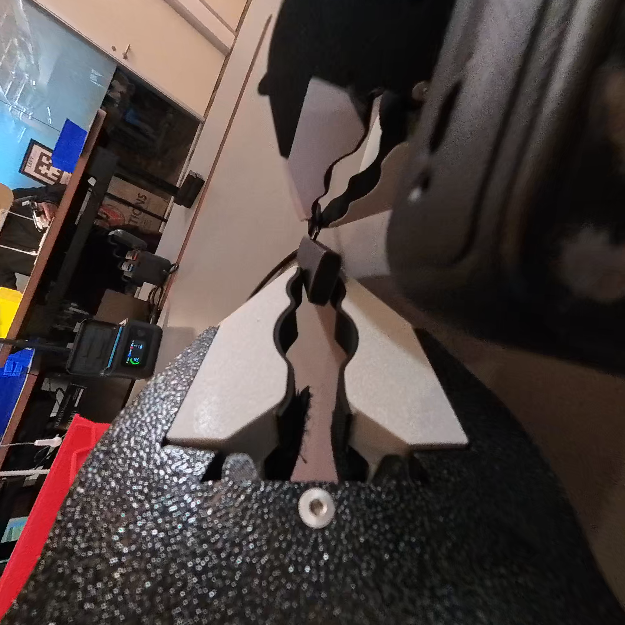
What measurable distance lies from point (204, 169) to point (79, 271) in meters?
1.41

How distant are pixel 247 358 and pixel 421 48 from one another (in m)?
0.10

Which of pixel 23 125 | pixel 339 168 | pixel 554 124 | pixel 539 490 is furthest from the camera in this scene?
pixel 23 125

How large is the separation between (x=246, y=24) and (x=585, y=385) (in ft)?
2.69

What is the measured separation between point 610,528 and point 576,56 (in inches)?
5.03

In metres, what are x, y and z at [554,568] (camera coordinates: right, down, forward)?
(0.038, 0.040, 0.048)

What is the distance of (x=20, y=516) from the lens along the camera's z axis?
6.973 feet

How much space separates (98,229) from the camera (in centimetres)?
141.8

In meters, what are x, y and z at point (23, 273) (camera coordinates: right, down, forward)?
(-1.384, -0.194, 1.422)

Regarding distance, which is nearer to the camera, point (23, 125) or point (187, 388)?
point (187, 388)

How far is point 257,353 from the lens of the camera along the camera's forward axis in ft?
0.28

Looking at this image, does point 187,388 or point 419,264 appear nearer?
point 419,264

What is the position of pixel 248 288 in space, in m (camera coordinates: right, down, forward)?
(-0.063, -0.025, 0.293)

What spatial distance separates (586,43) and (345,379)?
0.232 ft

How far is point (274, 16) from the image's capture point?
0.47m

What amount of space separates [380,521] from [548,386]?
0.326 feet

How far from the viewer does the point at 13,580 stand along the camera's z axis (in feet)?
0.72

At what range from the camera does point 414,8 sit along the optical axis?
71 mm

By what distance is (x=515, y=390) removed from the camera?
12.0 cm

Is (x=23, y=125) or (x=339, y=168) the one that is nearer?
(x=339, y=168)

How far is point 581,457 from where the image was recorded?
0.335 feet

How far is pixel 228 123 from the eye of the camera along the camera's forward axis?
49.1cm

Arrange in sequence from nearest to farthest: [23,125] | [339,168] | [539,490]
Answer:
[539,490], [339,168], [23,125]
